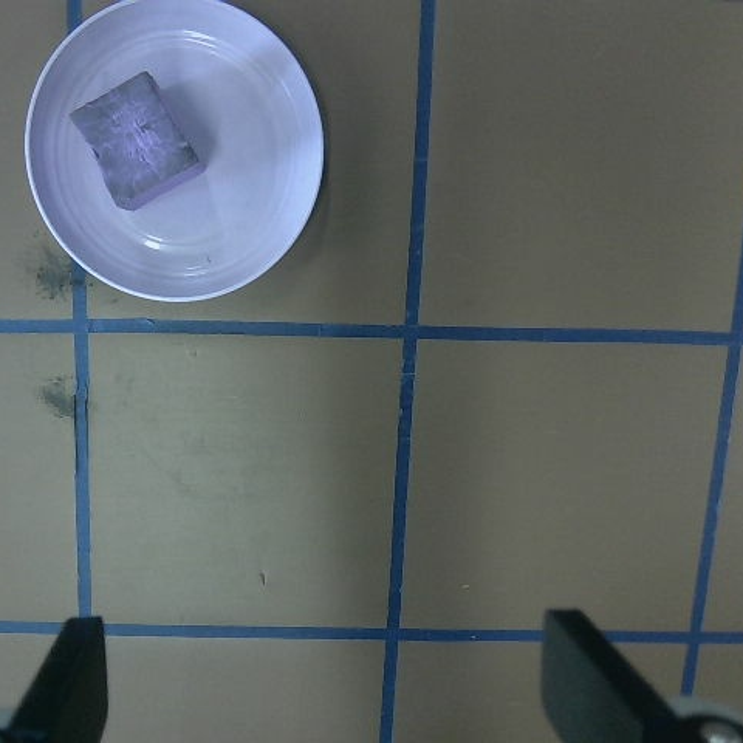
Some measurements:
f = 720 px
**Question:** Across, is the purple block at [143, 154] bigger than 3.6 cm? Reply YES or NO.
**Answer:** YES

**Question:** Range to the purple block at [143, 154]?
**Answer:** 44.3 cm or so.

